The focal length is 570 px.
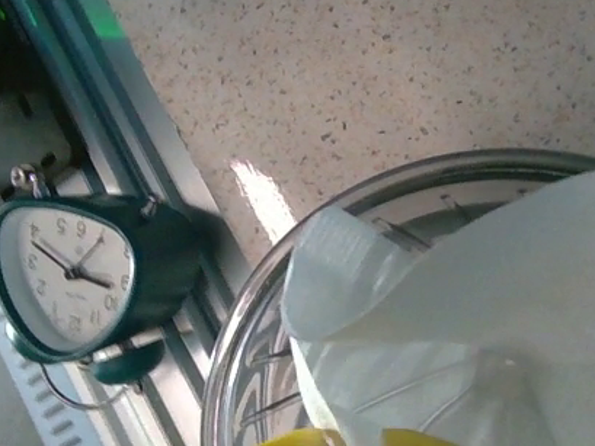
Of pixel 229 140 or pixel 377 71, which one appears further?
pixel 229 140

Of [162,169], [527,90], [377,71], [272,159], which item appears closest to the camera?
[527,90]

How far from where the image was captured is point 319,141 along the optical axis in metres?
0.28

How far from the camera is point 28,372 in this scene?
13.77 inches

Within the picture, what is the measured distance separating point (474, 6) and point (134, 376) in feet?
0.77

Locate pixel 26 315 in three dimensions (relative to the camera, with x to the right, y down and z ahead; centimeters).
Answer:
(-13.0, 4.5, 28.3)

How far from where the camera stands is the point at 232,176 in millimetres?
296

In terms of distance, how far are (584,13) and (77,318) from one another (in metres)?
0.27

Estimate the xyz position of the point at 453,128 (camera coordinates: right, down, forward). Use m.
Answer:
(0.070, -0.043, 0.254)

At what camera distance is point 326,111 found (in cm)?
27.7

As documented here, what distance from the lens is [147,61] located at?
12.35 inches

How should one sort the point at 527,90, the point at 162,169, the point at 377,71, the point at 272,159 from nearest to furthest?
the point at 527,90, the point at 377,71, the point at 272,159, the point at 162,169

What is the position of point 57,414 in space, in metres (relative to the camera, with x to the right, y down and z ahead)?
(-0.141, 0.113, 0.342)

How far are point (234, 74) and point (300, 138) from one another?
0.05 meters

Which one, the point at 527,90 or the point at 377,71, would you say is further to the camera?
the point at 377,71

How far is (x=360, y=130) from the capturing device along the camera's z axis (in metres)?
0.27

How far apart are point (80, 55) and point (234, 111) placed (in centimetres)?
10.3

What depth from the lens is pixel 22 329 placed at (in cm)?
28.1

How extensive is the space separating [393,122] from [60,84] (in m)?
0.19

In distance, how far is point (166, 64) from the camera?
0.31 m

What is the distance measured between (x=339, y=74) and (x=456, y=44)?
0.183 ft

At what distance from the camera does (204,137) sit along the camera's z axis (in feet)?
0.99
